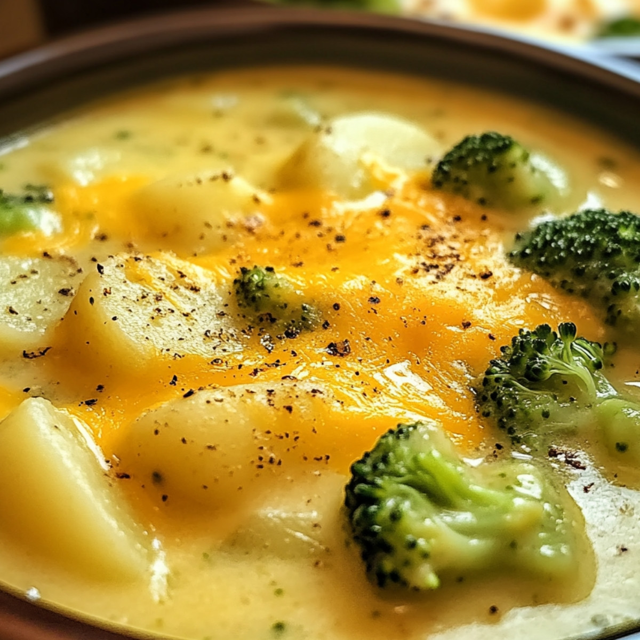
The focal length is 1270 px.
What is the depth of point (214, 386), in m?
0.232
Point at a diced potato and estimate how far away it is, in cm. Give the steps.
Location: (229, 444)
Edges: (121, 466), (338, 420)
Apparent size = √((338 - 121)² + (466 - 420)²) = 222 px
Physical size ≈ 3.9 cm
Depth = focal length × physical size / apparent size = 1270 × 3.9 / 222 = 22.3 cm
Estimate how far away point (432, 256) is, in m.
0.262
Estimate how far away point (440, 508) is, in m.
0.215
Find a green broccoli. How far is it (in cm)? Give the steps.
Location: (452, 514)
Edges: (346, 493), (575, 538)
Apparent size = √((575 - 346)² + (538 - 493)²) = 233 px
Physical size ≈ 3.9 cm
Depth = focal length × physical size / apparent size = 1270 × 3.9 / 233 = 21.3 cm
